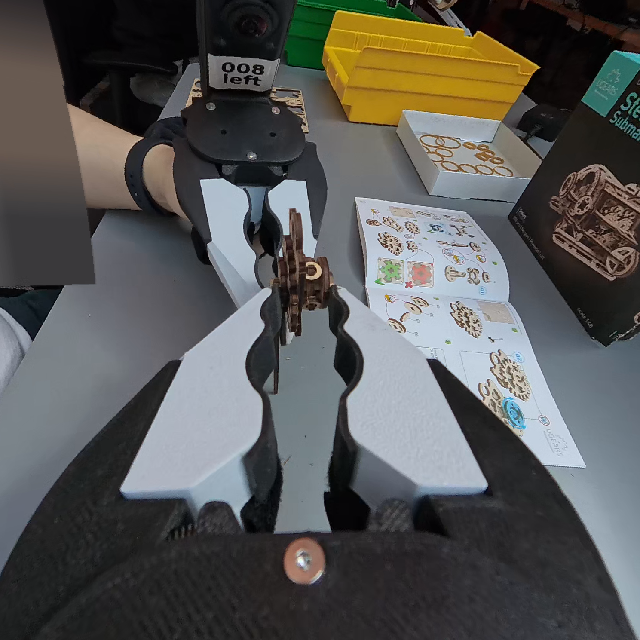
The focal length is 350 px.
If you stretched a string from the point at (434, 87) straight to the point at (487, 416), how long would it be?
(1) 30.4 cm
(2) 60.6 cm
(2)
If you stretched a string from the point at (358, 354) straight to the point at (119, 2), how long would it be?
(1) 215.0 cm
(2) 129.0 cm
(2)
If you stretched a string from the point at (69, 349) straight to the point at (232, 221), how long would it be?
(1) 15.6 cm
(2) 30.5 cm
(3) 115.8 cm
(4) 59.4 cm
(1)
In this picture, how far from the camera is the point at (232, 221)?
(1) 35.1 cm
(2) 19.3 cm
(2)
How far from the camera would you say the point at (434, 87) is?
(1) 53.3 cm
(2) 25.6 cm
(1)
